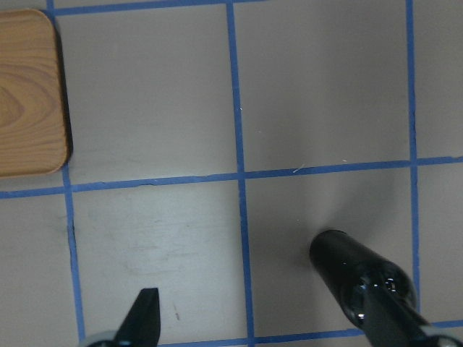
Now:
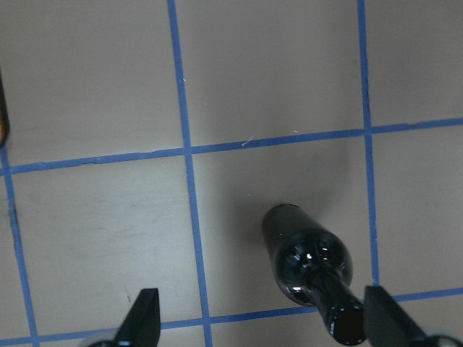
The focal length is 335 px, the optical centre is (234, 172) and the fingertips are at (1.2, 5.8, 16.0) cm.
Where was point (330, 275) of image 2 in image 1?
[401, 303]
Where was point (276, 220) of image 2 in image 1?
[328, 246]
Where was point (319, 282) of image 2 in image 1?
[390, 310]
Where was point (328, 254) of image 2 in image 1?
[395, 284]
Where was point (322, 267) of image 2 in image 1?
[390, 296]
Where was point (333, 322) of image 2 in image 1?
out of view
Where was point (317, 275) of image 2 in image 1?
[387, 304]
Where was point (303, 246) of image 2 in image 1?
[369, 277]
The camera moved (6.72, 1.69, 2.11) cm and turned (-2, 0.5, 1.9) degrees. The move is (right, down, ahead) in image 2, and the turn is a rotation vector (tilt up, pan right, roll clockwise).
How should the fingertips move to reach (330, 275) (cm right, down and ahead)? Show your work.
Same point in image 1: (401, 303)
Lens distortion: small
With the camera's turn undone = (401, 303) rotated by (2, -0.5, -1.9) degrees = (399, 284)
Parallax in x = 399 - 330 = 69 px
Pixels from centre = 399 - 234 = 165 px
Depth = (focal length * move right - pixels from centre * move ahead) / parallax = (335 * 6.72 - 165 * 2.11) / 69 = (2251.2 - 348.15) / 69 = 1903.05 / 69 = 27.6 cm
Right of the camera = (x - centre x) * depth / focal length = (330 - 234) * 27.6 / 335 = 7.9 cm
Down from the camera = (y - centre y) * depth / focal length = (275 - 172) * 27.6 / 335 = 8.5 cm
From the fingertips = (right, down, depth) - fingertips = (7.9, 8.5, 27.6) - (1.2, 5.8, 16.0) = (6.7, 2.7, 11.6) cm
Would the fingertips close on that exact spot? no
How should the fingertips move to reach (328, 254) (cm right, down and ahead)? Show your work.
Same point in image 1: (395, 284)
Lens distortion: small
With the camera's turn undone = (395, 284) rotated by (2, -0.5, -1.9) degrees = (393, 265)
Parallax in x = 393 - 328 = 65 px
Pixels from centre = 393 - 234 = 159 px
Depth = (focal length * move right - pixels from centre * move ahead) / parallax = (335 * 6.72 - 159 * 2.11) / 65 = (2251.2 - 335.49) / 65 = 1915.71 / 65 = 29.5 cm
Right of the camera = (x - centre x) * depth / focal length = (328 - 234) * 29.5 / 335 = 8.3 cm
Down from the camera = (y - centre y) * depth / focal length = (254 - 172) * 29.5 / 335 = 7.2 cm
From the fingertips = (right, down, depth) - fingertips = (8.3, 7.2, 29.5) - (1.2, 5.8, 16.0) = (7.1, 1.4, 13.5) cm
Would the fingertips close on that exact spot? no
